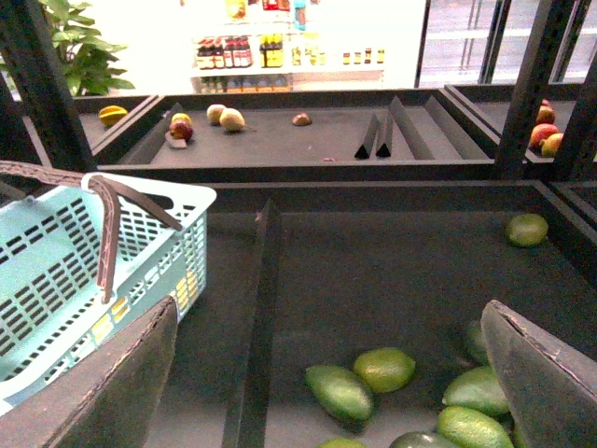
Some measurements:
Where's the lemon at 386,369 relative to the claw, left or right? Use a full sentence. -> The side of the gripper that the lemon at 386,369 is on is the right.
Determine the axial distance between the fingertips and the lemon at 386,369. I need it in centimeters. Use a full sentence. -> Along the tool axis, the lemon at 386,369 sits beyond the tool tip by 25.6 centimeters.
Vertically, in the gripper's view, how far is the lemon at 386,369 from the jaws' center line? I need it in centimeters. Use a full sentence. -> The up/down offset of the lemon at 386,369 from the tool axis, in the gripper's frame, is 33.7 centimeters down.
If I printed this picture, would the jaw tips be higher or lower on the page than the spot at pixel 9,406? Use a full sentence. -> In the picture, the jaw tips appear higher than the spot at pixel 9,406.
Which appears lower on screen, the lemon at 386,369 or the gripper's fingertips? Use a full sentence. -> The lemon at 386,369 is lower in the image.
